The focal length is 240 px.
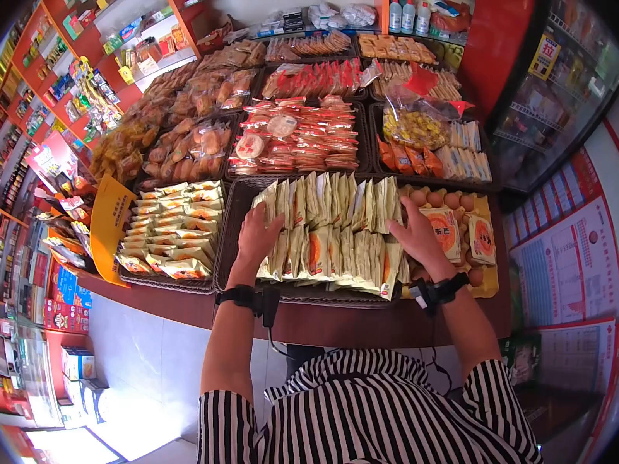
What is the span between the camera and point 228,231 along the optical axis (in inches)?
20.88

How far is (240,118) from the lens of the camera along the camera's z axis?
0.70 m

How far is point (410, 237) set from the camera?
1.203ft

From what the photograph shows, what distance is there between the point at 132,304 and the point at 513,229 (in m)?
2.13

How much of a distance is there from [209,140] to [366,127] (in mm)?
452

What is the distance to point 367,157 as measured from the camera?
1.882 feet

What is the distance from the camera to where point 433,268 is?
1.110 ft

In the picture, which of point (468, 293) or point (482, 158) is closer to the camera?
point (468, 293)

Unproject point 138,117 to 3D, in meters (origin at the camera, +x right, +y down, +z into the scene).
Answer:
(-0.757, -0.517, 0.763)

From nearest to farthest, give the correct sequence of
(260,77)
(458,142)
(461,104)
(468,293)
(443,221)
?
(468,293) < (443,221) < (461,104) < (458,142) < (260,77)

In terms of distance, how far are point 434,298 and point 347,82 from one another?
0.70 meters

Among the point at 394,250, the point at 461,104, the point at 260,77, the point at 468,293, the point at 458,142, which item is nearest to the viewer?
the point at 468,293

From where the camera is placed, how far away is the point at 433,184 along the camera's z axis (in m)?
0.55

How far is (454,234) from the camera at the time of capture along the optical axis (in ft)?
1.52

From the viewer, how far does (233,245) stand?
0.53m

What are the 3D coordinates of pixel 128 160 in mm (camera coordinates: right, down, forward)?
(-653, -263, 646)

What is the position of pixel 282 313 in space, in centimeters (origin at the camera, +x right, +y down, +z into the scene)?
(-6.5, 19.3, 54.0)

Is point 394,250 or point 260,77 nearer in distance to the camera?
point 394,250

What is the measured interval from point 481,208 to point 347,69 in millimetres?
672

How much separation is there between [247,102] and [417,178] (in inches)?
24.47

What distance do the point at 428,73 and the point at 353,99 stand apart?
25.7cm

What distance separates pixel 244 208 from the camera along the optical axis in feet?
1.88
